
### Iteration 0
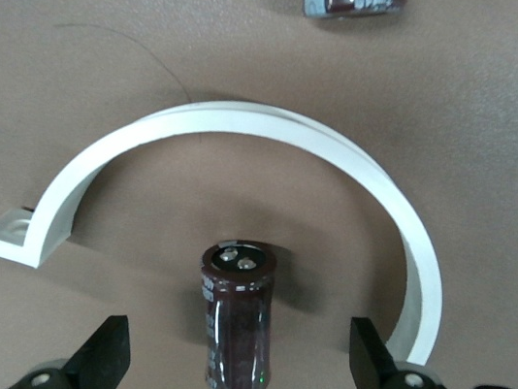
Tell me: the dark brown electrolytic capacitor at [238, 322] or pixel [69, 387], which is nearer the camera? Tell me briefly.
I'd say pixel [69, 387].
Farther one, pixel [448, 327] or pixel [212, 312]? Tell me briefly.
Pixel [448, 327] is the farther one.
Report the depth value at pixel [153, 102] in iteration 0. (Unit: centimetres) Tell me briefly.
Roughly 14.1 cm.
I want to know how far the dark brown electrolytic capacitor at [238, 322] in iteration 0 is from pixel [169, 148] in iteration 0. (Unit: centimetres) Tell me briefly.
Somewhere around 7.2 cm.

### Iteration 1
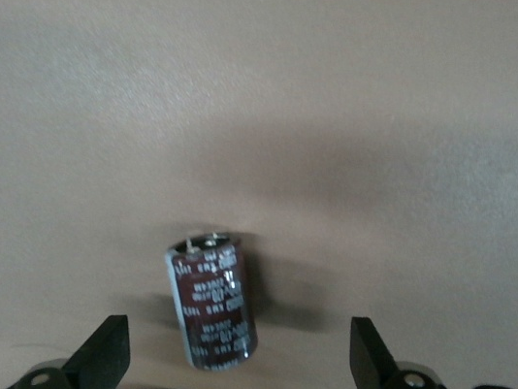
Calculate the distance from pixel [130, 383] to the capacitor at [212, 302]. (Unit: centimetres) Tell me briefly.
7.7 cm or so.
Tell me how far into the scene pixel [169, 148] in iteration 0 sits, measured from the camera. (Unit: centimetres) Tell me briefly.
The camera is 14.8 cm from pixel [169, 148] in iteration 0.
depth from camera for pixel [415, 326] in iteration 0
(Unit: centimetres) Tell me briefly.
Maybe 14.5 cm.

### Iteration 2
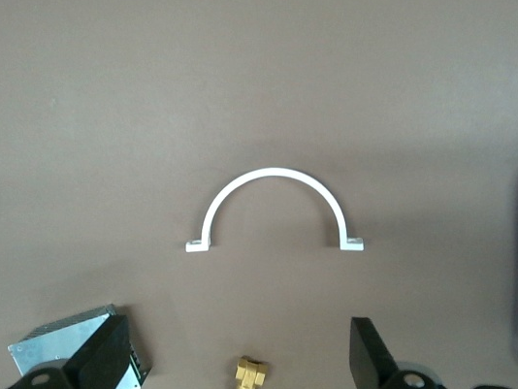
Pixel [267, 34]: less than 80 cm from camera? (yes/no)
Yes.
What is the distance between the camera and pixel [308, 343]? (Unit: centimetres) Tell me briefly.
Close to 45.7 cm.
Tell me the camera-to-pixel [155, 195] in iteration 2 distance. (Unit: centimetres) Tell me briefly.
The depth is 43.8 cm.
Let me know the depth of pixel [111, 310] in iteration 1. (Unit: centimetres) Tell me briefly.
Its depth is about 17.0 cm.
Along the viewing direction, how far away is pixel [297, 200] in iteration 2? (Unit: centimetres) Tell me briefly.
Its depth is about 43.3 cm.
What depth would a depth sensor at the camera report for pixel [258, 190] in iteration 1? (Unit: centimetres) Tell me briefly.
About 15.7 cm.
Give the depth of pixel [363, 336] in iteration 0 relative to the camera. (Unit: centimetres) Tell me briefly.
Maybe 13.0 cm.
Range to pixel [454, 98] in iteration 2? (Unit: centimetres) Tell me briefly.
Depth: 41.0 cm.
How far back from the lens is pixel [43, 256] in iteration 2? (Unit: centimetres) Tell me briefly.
It's about 45.4 cm away.
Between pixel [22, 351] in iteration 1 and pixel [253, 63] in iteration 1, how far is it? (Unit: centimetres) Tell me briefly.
roughly 16.9 cm
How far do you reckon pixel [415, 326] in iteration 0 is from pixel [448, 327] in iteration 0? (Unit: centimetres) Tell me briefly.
Looks like 3.5 cm.
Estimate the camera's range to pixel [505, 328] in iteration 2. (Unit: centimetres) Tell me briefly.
It's 44.5 cm away.
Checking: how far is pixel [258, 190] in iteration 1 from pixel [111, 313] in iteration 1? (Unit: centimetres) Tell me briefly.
Just about 8.8 cm.
